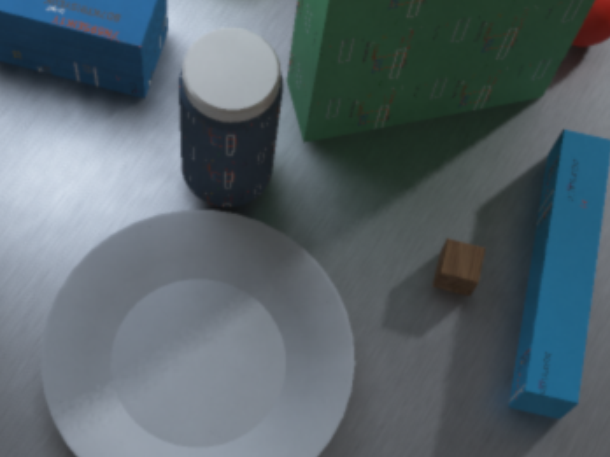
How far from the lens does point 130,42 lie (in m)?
0.844

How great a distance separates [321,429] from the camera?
80.4 centimetres

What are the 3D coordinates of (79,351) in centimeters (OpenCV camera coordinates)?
(-15.4, 8.4, 81.9)

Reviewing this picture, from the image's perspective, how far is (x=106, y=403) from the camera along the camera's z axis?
81.2 centimetres

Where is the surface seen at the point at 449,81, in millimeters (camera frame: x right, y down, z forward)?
(104, -106, 874)

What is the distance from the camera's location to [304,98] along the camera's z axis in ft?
2.858

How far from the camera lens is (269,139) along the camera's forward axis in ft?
2.642

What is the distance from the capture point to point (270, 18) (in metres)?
0.948

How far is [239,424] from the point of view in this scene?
2.682ft

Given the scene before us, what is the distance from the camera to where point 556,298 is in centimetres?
82.9

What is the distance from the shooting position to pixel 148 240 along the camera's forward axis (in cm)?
84.9

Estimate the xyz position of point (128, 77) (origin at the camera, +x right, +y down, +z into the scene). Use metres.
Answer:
(-0.130, -0.111, 0.888)
